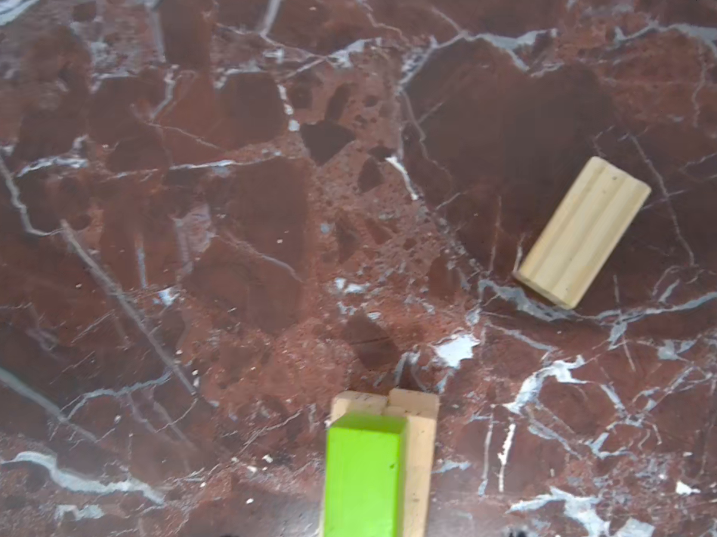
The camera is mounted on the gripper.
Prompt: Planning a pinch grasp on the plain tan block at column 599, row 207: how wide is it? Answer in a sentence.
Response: The width of the plain tan block at column 599, row 207 is 30mm.

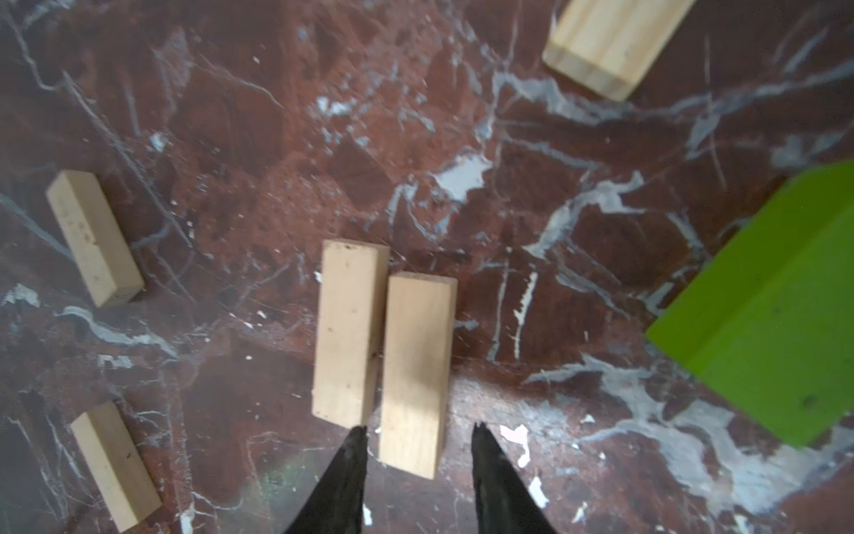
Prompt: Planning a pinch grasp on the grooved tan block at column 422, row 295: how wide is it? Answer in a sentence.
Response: The width of the grooved tan block at column 422, row 295 is 26mm.

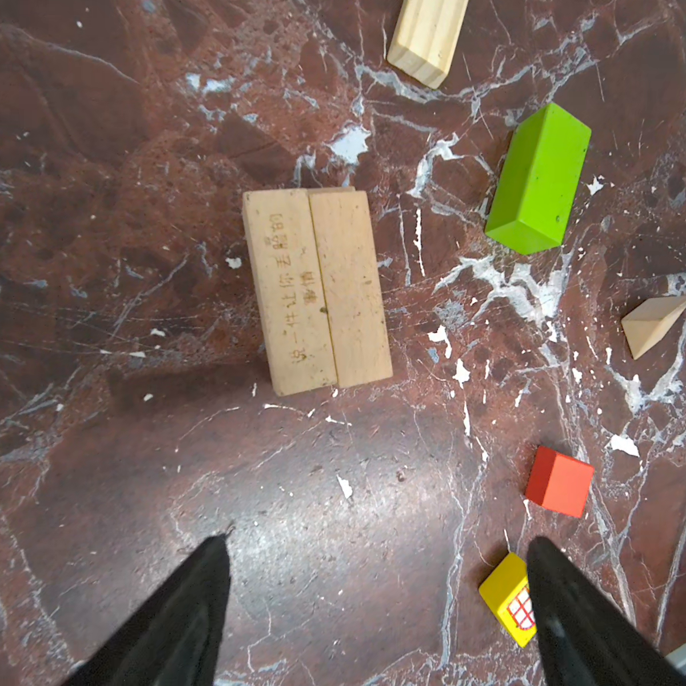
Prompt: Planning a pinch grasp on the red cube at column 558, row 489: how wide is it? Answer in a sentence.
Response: The width of the red cube at column 558, row 489 is 34mm.

